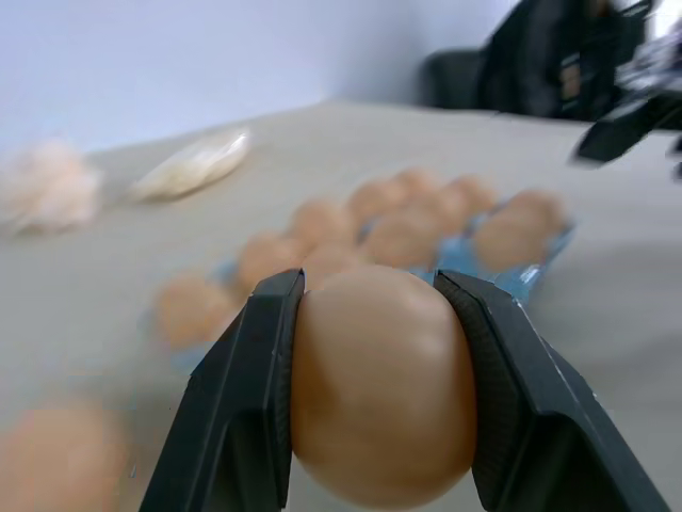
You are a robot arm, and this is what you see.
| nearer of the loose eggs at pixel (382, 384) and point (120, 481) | The loose eggs at pixel (382, 384). |
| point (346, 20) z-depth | 84.8 cm. |
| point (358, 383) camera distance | 7.1 cm. |
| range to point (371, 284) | 8.4 cm. |
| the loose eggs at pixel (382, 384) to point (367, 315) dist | 1.3 cm. |
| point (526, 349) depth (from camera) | 6.7 cm. |
